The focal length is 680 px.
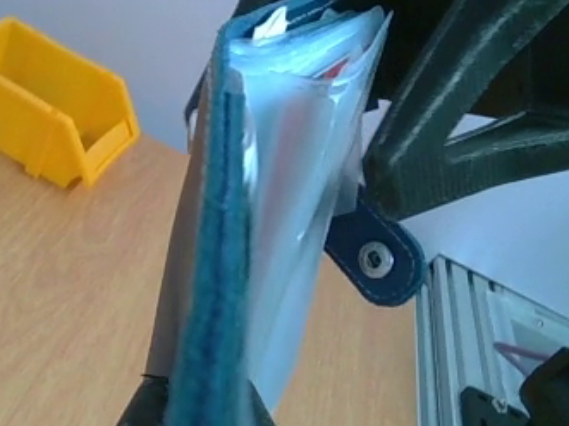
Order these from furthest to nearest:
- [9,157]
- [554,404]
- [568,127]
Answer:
[9,157]
[554,404]
[568,127]

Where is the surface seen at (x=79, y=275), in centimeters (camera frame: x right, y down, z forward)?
(-17.1, 5.3, 54.8)

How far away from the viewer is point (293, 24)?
148 mm

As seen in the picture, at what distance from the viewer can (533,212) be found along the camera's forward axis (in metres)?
0.816

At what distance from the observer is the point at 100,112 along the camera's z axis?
2.230 feet

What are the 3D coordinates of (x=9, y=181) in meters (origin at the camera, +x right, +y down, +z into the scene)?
(-0.252, -0.029, 0.589)

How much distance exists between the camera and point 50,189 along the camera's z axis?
0.609m

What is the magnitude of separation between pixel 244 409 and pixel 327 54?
80mm

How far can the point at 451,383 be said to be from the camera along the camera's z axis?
67.7cm

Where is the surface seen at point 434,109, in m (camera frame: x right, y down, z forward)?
(0.026, -0.018, 0.122)

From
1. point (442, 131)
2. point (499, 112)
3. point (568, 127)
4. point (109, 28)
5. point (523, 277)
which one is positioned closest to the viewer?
point (442, 131)

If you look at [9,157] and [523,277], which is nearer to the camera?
[9,157]

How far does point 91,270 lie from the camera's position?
560 millimetres

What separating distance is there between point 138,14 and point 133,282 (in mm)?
328

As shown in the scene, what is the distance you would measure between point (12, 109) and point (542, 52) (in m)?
0.519

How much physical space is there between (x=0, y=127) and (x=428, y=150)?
553 millimetres

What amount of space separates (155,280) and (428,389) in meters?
0.283

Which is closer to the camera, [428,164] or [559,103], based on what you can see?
[428,164]

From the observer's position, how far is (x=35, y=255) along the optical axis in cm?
54.1

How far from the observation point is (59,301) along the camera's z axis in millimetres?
517

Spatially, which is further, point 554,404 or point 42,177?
point 42,177

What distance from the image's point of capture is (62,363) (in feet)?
1.566

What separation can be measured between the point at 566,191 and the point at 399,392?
0.325 m
